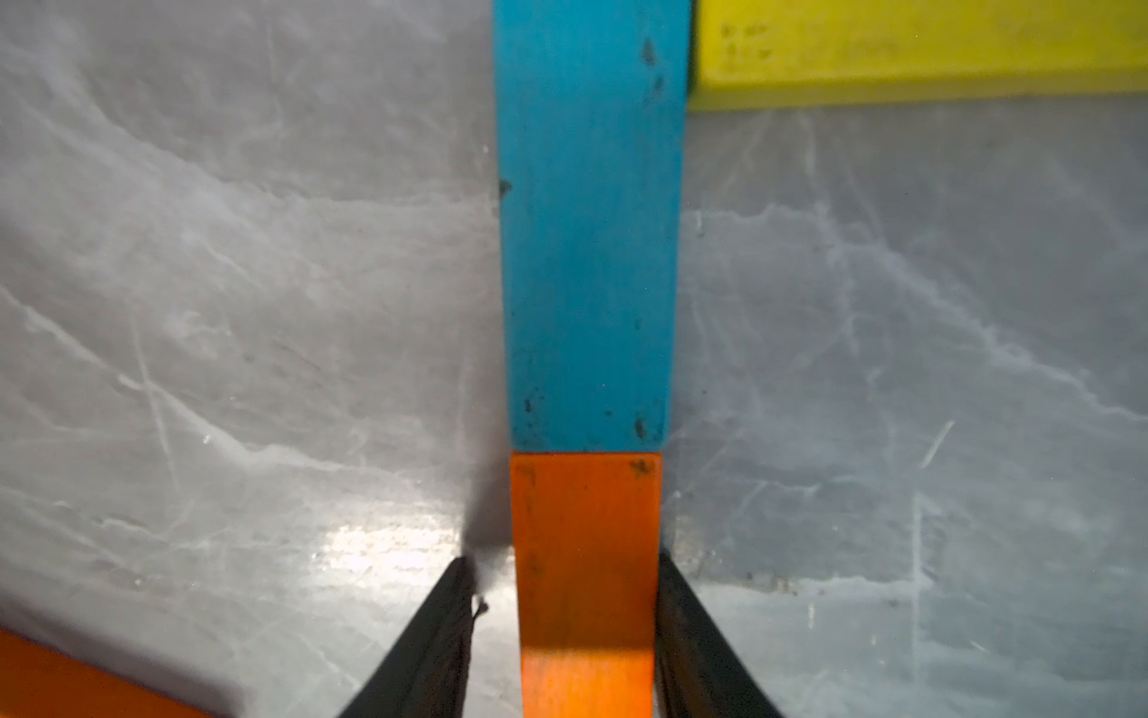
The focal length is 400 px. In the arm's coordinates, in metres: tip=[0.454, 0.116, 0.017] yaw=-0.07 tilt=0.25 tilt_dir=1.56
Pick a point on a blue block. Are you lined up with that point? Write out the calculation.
Blue block: pixel (592, 61)
Going straight down, the gripper lands at: (564, 580)
Error right in the image ≈ 0.004 m
Error up in the image ≈ 0.097 m
Image right, in the arm's axes = (cos(yaw), sin(yaw)) = (cos(-0.07), sin(-0.07)) = (0.998, -0.070)
Image up, in the arm's axes = (-sin(yaw), cos(yaw)) = (0.070, 0.998)
Move = error right × image right + error up × image up = 0.004 × (0.998, -0.070) + 0.097 × (0.070, 0.998) = (0.011, 0.097) m
New position = tip + move = (0.454, 0.116) + (0.011, 0.097) = (0.465, 0.213) m
Length of the move = √(0.011² + 0.097²) = 0.098 m
Lined up (within 0.02 m)? 0.098 ≥ 0.02, so no
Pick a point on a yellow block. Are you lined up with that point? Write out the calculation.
Yellow block: pixel (779, 53)
Going straight down, the gripper lands at: (564, 580)
Error right in the image ≈ 0.032 m
Error up in the image ≈ 0.097 m
Image right, in the arm's axes = (cos(yaw), sin(yaw)) = (cos(-0.07), sin(-0.07)) = (0.998, -0.070)
Image up, in the arm's axes = (-sin(yaw), cos(yaw)) = (0.070, 0.998)
Move = error right × image right + error up × image up = 0.032 × (0.998, -0.070) + 0.097 × (0.070, 0.998) = (0.039, 0.095) m
New position = tip + move = (0.454, 0.116) + (0.039, 0.095) = (0.493, 0.211) m
Length of the move = √(0.039² + 0.095²) = 0.103 m
Lined up (within 0.02 m)? 0.103 ≥ 0.02, so no
